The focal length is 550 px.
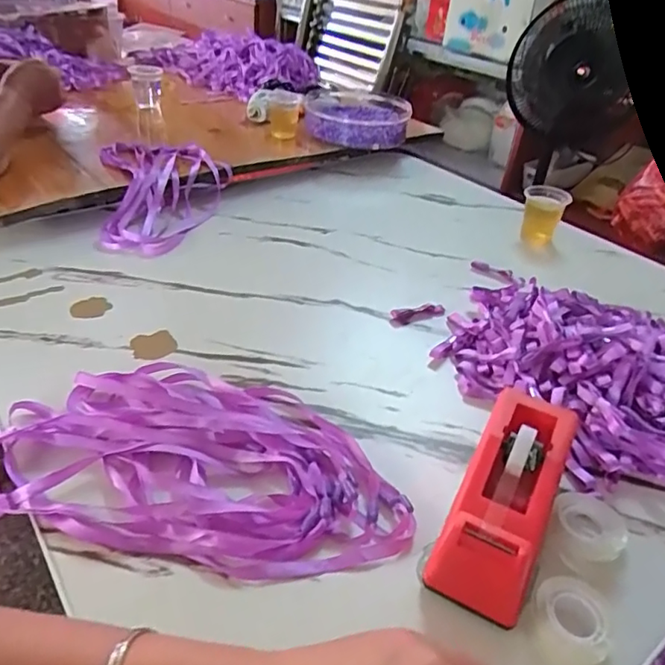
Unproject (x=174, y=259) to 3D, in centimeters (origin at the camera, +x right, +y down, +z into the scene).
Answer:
(-20.4, -9.4, 70.7)

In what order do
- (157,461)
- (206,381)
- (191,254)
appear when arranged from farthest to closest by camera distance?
(191,254) → (206,381) → (157,461)

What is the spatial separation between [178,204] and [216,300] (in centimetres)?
24.3

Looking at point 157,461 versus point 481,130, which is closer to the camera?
point 157,461

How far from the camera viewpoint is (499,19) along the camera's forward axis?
5.653 ft

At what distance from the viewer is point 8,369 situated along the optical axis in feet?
1.804

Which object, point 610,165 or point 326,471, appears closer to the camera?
point 326,471

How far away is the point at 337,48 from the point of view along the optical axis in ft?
7.987

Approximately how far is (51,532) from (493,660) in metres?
0.299

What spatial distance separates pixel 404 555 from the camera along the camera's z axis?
37.7 cm

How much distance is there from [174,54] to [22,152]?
88.7 cm

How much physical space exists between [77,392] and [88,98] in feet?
3.076

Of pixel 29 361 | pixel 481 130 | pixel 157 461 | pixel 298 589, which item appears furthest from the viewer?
pixel 481 130

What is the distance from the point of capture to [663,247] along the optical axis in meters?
1.558

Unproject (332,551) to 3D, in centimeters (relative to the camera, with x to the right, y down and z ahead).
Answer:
(0.0, 14.9, 37.5)

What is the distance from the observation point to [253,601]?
34.9cm

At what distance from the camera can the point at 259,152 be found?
1041mm

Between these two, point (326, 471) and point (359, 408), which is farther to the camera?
point (359, 408)

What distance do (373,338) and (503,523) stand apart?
28.6 centimetres

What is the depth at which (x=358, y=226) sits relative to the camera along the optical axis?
3.073ft

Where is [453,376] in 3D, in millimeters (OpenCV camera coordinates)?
(120, 43, 545)

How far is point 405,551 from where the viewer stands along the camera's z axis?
37.8 centimetres

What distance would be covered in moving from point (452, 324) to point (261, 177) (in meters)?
0.475
